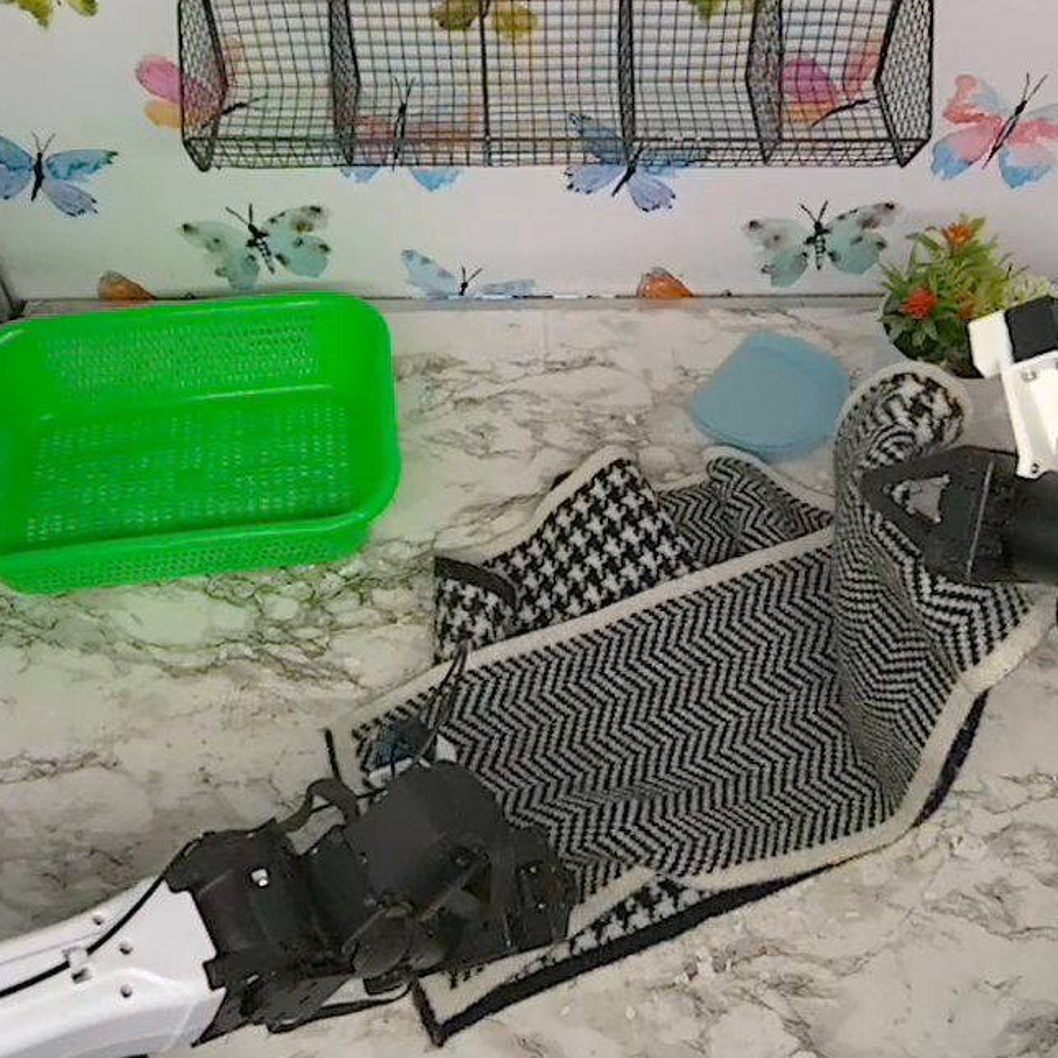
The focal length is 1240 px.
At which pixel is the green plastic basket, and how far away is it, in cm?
(87, 446), 112.3 cm
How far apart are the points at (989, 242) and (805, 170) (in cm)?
20.1
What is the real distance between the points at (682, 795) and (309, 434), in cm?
47.2
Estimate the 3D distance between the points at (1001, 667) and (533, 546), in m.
0.45
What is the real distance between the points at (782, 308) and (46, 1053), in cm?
94.6
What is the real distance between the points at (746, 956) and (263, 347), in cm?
69.8
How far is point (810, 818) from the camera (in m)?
0.90
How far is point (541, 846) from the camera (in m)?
0.73
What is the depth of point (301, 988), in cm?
57.2
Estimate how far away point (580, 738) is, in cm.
91.7
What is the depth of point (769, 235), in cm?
122.7
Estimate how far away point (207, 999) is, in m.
0.54
